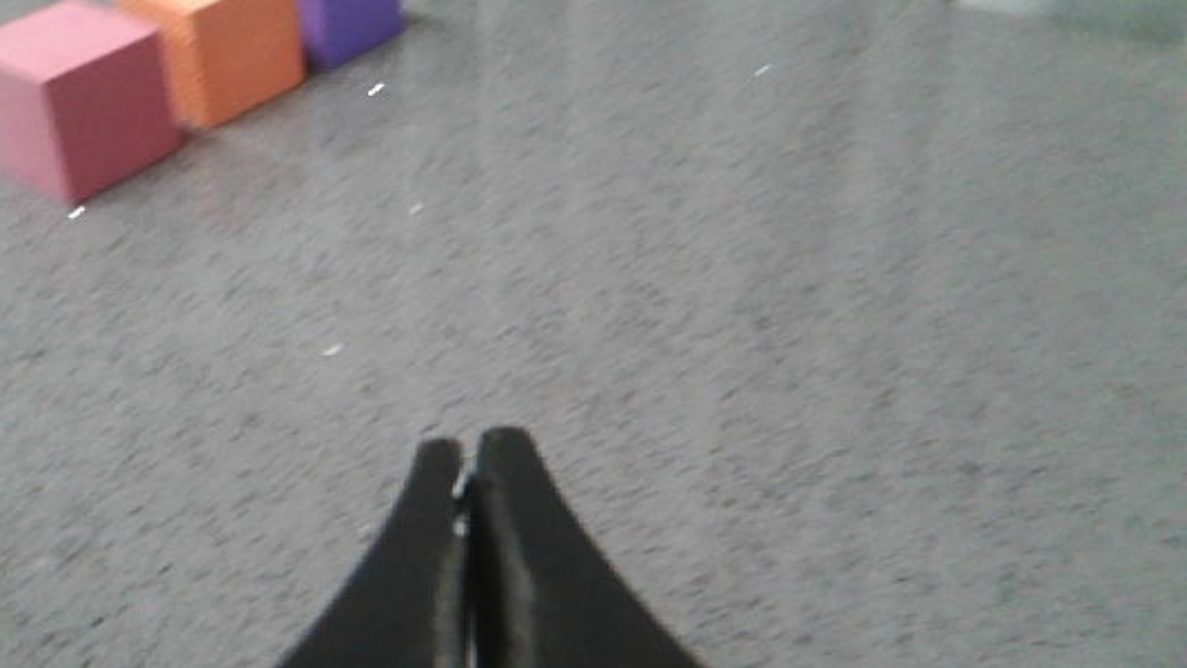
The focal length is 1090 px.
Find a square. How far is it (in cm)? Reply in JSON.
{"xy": [65, 78], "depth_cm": 44.3}
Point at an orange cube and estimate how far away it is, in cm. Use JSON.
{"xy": [222, 9], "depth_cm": 50.0}
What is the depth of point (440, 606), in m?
0.08
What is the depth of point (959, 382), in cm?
37.2
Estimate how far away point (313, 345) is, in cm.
39.2
